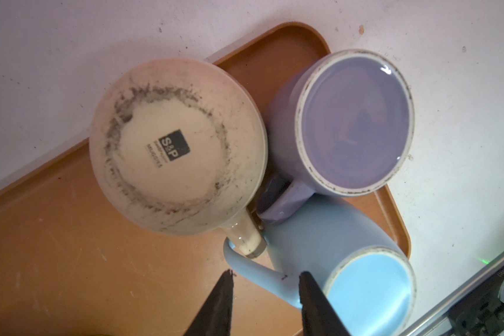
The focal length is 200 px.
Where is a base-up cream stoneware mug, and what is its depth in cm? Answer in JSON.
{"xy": [177, 141], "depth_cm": 9.0}
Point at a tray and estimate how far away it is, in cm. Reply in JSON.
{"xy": [81, 275], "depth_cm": 17.0}
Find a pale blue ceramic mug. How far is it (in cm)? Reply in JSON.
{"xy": [329, 242], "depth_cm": 10.8}
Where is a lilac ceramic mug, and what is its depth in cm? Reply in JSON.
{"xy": [339, 122], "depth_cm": 10.7}
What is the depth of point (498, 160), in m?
0.240
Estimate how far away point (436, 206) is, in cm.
23.2
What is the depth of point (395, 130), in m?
0.113
